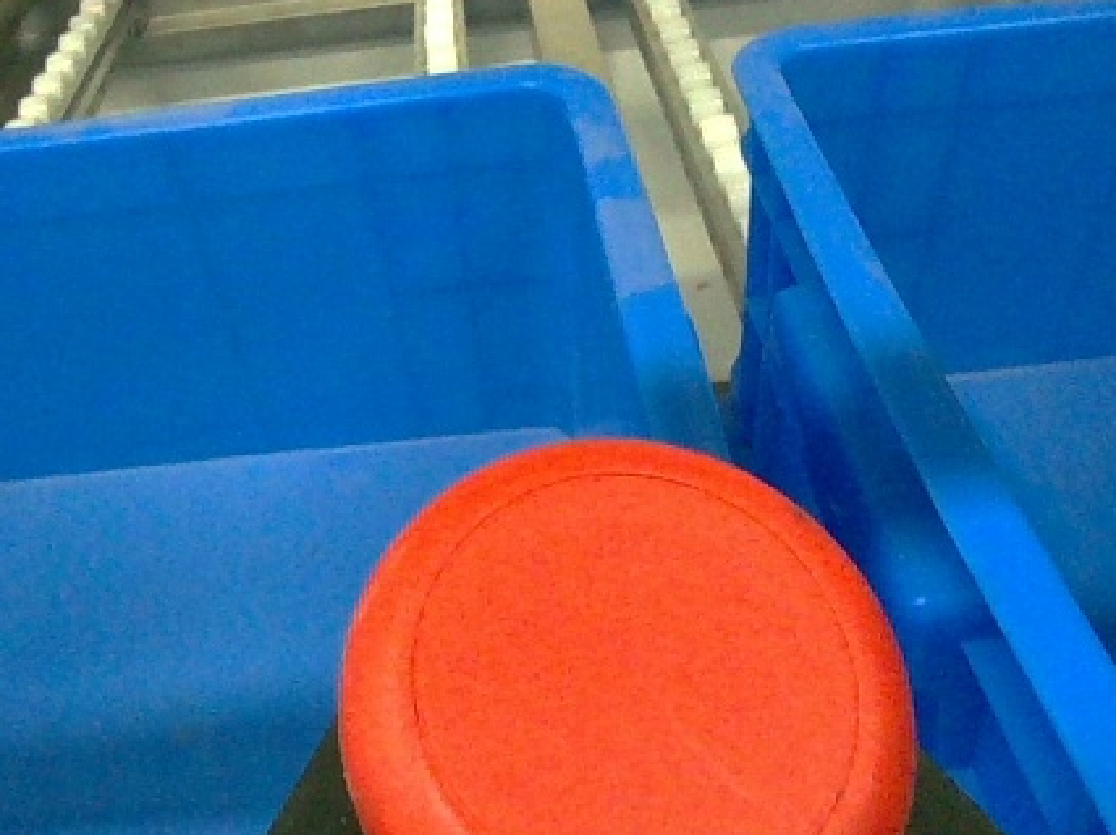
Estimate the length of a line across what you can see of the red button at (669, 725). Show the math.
Actual span ~ 3.5 cm
Opposite edges: (339, 725), (912, 725)
Apparent span = 912 - 339 = 573 px
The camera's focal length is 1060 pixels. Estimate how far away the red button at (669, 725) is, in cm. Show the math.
Distance = focal length * actual span / apparent span = 1060 * 3.5 / 573 = 6.5 cm
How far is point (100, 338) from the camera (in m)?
0.395
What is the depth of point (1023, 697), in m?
0.177
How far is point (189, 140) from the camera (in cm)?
34.2
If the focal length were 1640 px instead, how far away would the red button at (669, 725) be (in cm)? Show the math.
Distance = focal length * actual span / apparent span = 1640 * 3.5 / 573 = 10.0 cm
